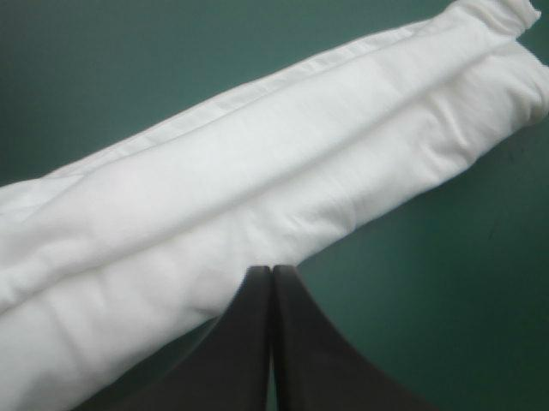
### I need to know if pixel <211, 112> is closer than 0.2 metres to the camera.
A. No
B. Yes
A

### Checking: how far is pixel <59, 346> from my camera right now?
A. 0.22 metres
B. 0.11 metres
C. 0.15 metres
A

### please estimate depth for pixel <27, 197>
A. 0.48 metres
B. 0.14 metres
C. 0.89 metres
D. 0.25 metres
D

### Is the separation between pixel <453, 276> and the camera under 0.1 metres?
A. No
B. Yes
A

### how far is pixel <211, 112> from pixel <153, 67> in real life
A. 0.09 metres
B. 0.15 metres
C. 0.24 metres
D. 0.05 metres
D

